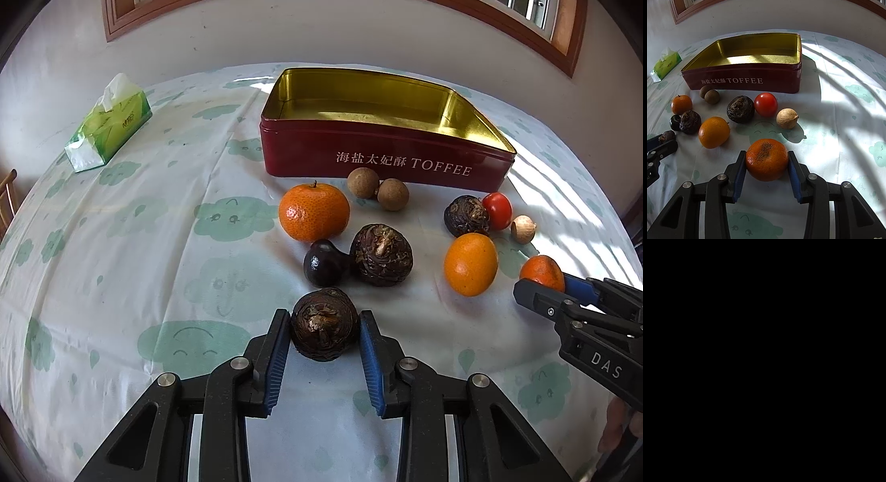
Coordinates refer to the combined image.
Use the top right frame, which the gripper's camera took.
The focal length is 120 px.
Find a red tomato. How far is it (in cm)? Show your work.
Location: (765, 104)
Opposite edges: (765, 92), (765, 117)
Size in the image = 117 - 92 = 25 px
Real size ≈ 3.1 cm
Distance = focal length × real size / size in the image = 120 × 3.1 / 25 = 14.9 cm
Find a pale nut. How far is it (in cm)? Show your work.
Location: (787, 118)
Opposite edges: (782, 128), (791, 108)
Size in the image = √((791 - 782)² + (128 - 108)²) = 22 px
Real size ≈ 2.5 cm
Distance = focal length × real size / size in the image = 120 × 2.5 / 22 = 13.6 cm
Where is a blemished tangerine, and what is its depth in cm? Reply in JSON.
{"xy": [767, 160], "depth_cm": 9.5}
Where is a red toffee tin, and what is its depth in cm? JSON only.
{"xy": [744, 83], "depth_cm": 17.9}
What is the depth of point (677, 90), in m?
0.233
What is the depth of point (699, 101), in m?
0.193
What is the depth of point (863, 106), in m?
0.152
